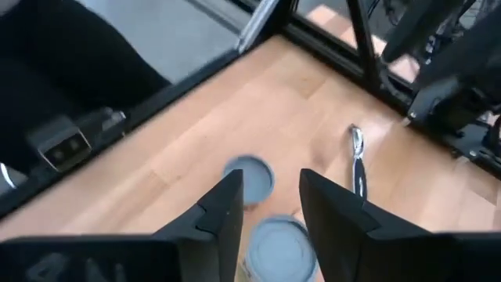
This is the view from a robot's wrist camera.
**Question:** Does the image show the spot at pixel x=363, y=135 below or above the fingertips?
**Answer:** above

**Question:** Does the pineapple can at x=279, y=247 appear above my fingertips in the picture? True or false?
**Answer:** false

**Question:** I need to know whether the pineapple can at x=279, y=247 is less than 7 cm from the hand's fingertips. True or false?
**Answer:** false

